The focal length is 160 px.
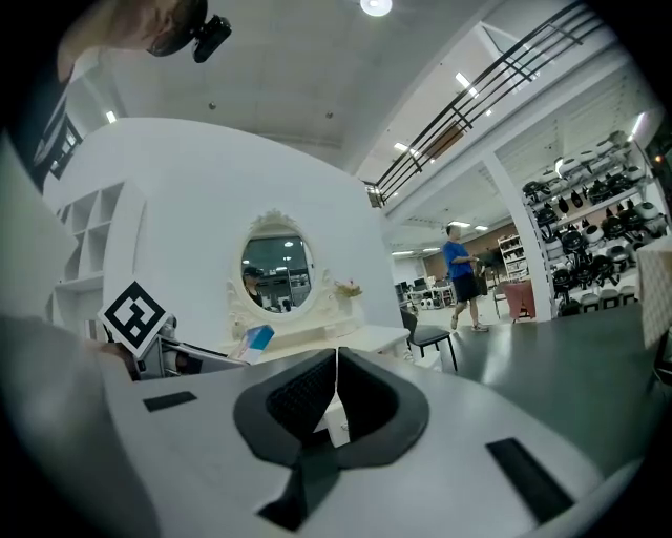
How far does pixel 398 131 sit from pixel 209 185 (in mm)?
4977

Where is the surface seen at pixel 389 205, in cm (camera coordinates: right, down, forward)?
(122.4, -148.9, 346.9)

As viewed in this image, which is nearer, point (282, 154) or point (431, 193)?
point (282, 154)

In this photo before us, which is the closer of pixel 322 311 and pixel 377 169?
pixel 322 311

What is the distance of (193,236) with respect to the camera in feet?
2.371

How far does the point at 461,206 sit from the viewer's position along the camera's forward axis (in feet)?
10.545

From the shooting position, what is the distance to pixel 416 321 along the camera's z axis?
3.994 feet

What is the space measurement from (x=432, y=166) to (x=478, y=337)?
2.831 m

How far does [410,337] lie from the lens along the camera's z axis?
3.954 ft

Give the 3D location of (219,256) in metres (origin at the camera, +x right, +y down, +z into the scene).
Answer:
(-0.657, -0.069, 0.777)

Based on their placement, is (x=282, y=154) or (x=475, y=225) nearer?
(x=282, y=154)

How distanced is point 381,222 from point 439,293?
287.6cm

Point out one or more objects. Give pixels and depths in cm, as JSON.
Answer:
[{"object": "box", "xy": [254, 342], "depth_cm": 19.7}]

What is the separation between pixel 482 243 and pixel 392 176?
13.803ft

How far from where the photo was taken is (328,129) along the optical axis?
3726 mm

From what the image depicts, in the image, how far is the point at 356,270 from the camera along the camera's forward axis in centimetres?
112.9

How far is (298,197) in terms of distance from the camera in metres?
1.097

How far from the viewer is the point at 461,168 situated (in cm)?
182.4
